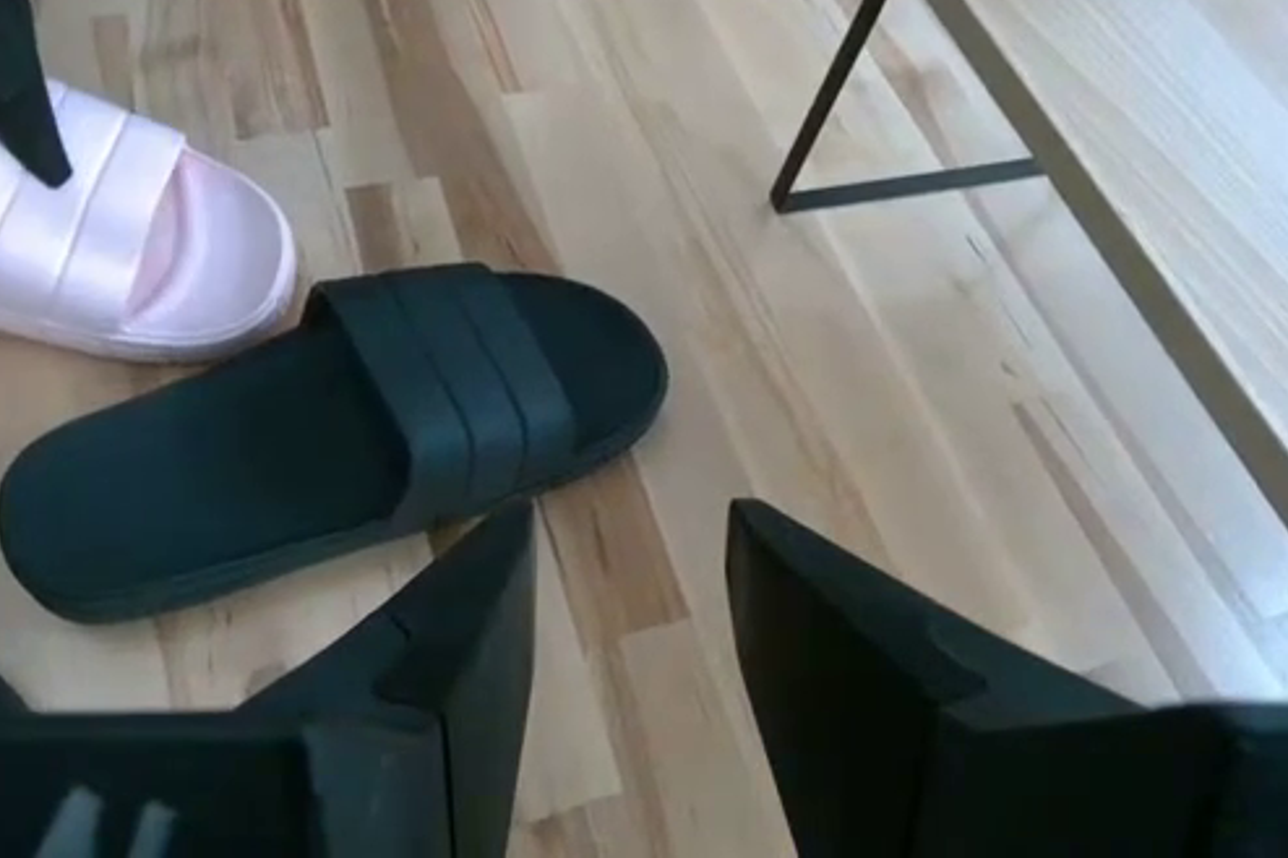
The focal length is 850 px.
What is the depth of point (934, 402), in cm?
38.2
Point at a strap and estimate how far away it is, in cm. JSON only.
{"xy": [439, 335], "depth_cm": 29.7}
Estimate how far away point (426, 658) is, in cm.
6.6
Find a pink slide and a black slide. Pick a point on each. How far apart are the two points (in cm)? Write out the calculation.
Pink slide: at (126, 267), depth ≈ 30.8 cm
Black slide: at (462, 384), depth ≈ 28.9 cm
Gap in the image plane ≈ 13.3 cm
Depth gap = 30.8 - 28.9 = 1.9 cm
Distance = sqrt(gap in the image plane^2 + depth gap^2) = sqrt(13.3^2 + 1.9^2) = 13.4 cm
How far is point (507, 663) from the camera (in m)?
0.080
